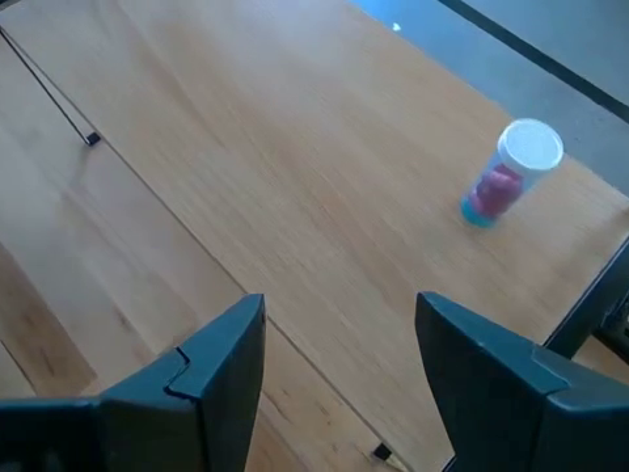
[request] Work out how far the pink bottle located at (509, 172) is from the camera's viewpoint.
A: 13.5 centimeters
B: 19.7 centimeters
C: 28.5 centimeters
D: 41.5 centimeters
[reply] B
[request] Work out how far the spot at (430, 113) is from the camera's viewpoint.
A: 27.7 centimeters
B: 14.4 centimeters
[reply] A
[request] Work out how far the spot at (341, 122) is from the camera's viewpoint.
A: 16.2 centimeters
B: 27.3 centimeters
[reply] B
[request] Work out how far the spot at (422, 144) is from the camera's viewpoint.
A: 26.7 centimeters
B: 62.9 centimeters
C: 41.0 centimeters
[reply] A
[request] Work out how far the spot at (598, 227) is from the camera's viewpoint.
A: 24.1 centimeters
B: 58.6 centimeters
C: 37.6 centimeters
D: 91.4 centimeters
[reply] A
